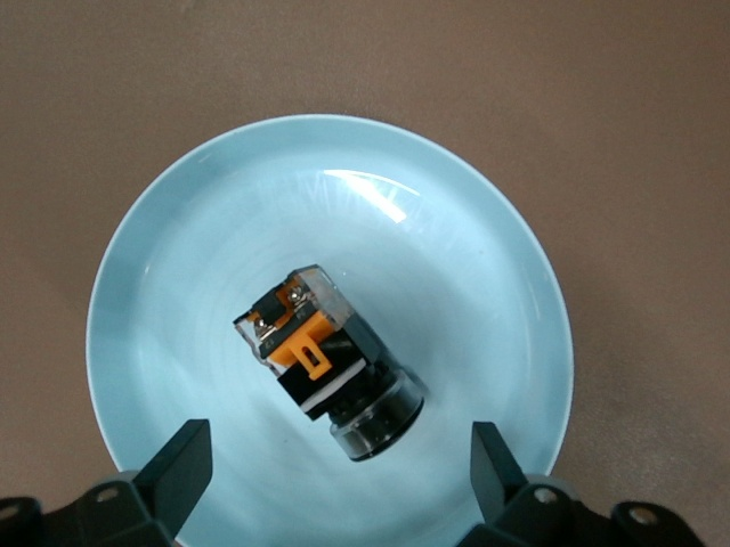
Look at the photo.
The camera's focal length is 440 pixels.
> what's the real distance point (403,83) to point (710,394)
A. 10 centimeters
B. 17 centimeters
B
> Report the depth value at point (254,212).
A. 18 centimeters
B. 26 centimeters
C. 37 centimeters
A
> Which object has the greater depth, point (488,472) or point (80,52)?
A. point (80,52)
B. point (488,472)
A
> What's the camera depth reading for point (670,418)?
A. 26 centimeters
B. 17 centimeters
B
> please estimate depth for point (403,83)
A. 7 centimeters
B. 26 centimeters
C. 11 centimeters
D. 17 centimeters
D
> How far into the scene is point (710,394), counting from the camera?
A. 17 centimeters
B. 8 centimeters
A
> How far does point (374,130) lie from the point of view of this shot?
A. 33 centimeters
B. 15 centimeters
B
